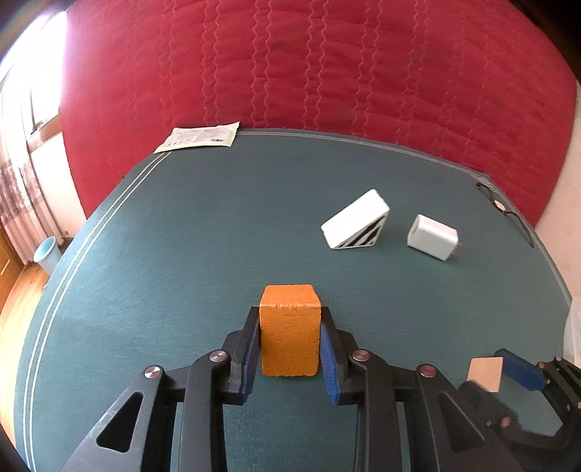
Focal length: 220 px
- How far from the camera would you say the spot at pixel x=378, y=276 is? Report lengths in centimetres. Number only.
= 16.8
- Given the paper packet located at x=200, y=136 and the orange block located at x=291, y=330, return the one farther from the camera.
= paper packet
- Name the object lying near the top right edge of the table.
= It looks like a pair of glasses.
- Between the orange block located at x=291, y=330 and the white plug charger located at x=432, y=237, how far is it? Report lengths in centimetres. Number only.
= 14.9
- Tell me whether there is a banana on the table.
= No, there isn't.
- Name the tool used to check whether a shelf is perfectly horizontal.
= A spirit level
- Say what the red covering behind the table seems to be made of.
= It seems to be made of quilted fabric.
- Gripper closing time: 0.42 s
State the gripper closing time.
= 0.42 s
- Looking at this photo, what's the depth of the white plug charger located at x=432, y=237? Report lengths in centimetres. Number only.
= 16.9
